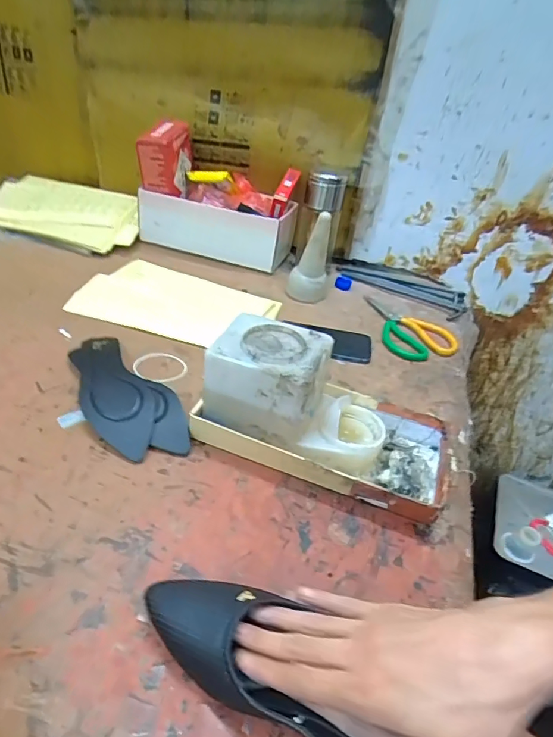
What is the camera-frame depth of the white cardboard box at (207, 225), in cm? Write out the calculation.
Opposite edges: (138, 223), (293, 239)
Physical size across the view ≈ 29.1 cm
Apparent size = √((293 − 138)² + (239 − 223)²) = 156 px
Focal length ≈ 450 px
Depth = focal length × physical size ÷ apparent size = 450 × 29.1 ÷ 156 = 83.9 cm
